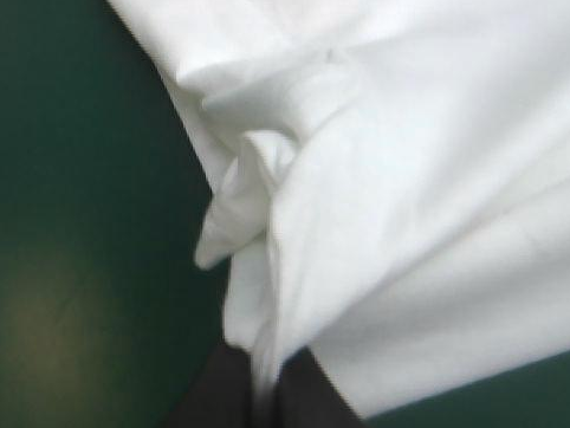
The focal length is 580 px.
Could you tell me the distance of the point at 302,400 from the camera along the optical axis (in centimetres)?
8.6

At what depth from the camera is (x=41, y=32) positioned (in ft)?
0.784

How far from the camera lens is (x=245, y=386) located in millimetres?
92

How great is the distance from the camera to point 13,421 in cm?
23.4

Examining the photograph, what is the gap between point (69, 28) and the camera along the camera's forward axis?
0.785 feet

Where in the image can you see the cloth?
(418, 170)

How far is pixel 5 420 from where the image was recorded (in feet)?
0.767
